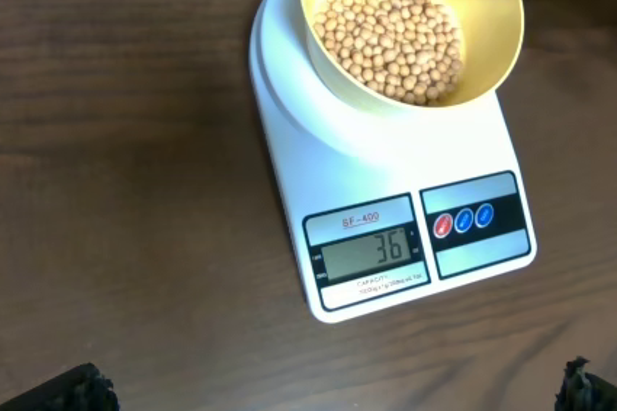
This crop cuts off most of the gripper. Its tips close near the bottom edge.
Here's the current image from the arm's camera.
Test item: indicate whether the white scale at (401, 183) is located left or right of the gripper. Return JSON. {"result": "right"}
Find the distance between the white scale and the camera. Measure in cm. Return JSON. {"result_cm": 27.8}
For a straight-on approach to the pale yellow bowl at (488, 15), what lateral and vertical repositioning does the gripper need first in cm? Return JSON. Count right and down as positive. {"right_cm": 8.4, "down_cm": -6.6}
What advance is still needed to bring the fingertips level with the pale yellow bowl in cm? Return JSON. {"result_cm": 21.9}
